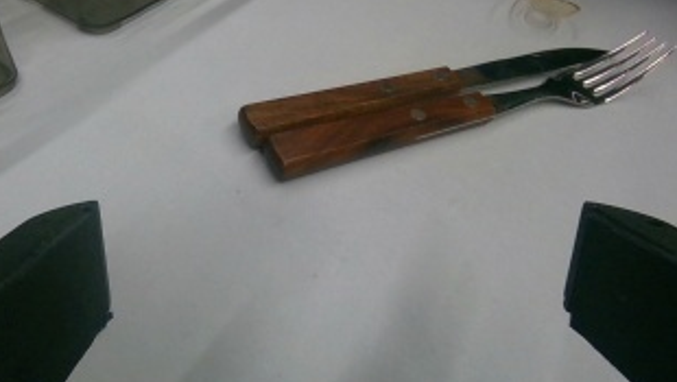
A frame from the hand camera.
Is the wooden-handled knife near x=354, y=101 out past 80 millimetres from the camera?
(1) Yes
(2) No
1
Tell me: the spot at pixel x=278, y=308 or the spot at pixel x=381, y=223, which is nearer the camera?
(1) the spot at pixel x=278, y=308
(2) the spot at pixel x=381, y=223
1
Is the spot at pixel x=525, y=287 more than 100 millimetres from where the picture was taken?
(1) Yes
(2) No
1
